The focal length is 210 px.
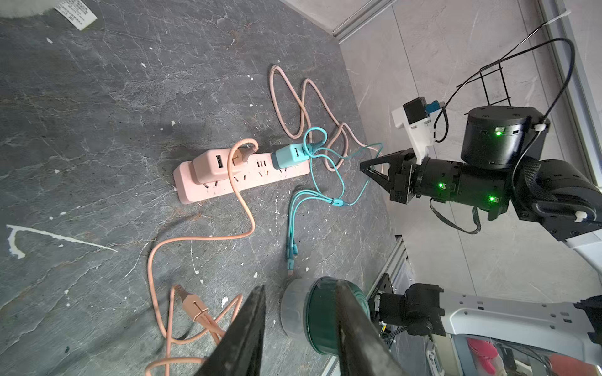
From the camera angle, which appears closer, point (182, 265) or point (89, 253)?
point (89, 253)

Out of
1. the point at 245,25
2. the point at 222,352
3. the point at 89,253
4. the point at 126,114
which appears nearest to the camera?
the point at 222,352

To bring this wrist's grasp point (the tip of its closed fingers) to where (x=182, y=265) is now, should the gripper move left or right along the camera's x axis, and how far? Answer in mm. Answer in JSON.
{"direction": "left", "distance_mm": 131}

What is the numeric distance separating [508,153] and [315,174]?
0.982 ft

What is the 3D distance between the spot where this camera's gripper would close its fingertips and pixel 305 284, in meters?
0.241

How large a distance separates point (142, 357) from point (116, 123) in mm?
215

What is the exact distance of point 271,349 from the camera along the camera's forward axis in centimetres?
29.4

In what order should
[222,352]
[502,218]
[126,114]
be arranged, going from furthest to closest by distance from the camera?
[502,218] → [126,114] → [222,352]

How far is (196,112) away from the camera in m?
0.284

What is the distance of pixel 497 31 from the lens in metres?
0.540

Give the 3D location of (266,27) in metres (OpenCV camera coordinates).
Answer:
(-0.071, -0.299, 0.441)

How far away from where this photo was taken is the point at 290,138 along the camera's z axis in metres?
0.423

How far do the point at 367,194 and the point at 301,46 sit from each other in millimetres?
421

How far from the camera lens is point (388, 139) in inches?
29.65

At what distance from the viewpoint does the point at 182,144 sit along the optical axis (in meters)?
0.262

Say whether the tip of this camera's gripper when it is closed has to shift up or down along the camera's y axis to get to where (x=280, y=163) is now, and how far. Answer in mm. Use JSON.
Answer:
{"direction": "up", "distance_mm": 74}

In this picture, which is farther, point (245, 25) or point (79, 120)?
point (245, 25)

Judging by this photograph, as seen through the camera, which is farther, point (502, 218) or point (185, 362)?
point (502, 218)

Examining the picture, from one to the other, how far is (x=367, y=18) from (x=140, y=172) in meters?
0.788

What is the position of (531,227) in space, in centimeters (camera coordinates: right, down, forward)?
(63.4, 12.4, 57.6)

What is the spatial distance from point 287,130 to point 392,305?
44.6 cm

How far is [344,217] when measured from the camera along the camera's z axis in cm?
51.2

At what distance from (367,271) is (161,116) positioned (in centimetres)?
53.3

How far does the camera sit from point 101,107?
0.211 metres

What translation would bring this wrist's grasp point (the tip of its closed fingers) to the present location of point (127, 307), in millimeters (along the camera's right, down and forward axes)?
(-159, 61, 99)

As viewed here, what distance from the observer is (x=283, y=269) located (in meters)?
0.339

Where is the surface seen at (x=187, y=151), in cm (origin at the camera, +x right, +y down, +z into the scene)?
(-14.2, -3.4, 26.4)
